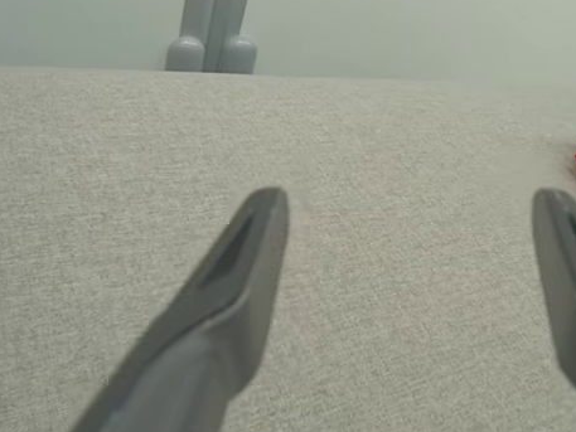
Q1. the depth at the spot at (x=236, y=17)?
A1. Roughly 712 millimetres.

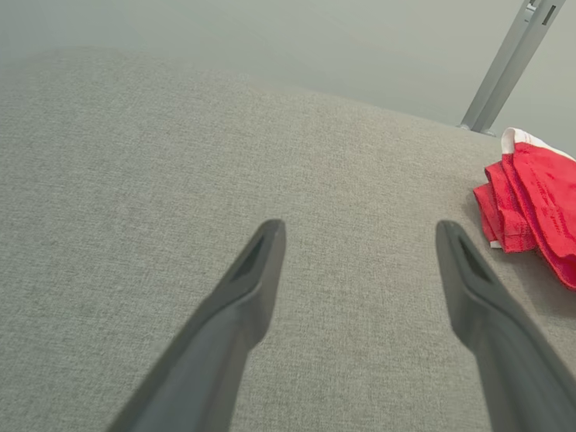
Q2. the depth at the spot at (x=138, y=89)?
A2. Roughly 387 millimetres.

